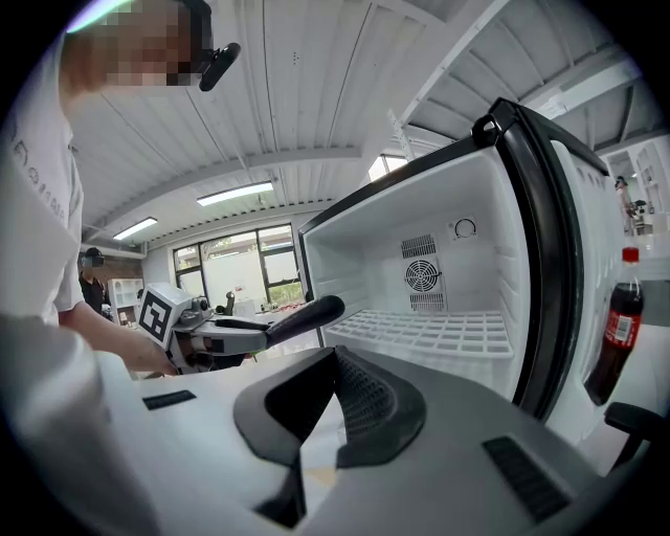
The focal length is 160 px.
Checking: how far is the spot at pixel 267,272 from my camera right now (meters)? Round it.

3.47 meters

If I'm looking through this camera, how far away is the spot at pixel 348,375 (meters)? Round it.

0.08 meters

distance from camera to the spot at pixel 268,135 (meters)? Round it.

1.50 meters

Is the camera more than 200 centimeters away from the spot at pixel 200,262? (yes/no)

yes

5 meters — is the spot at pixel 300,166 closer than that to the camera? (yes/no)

yes

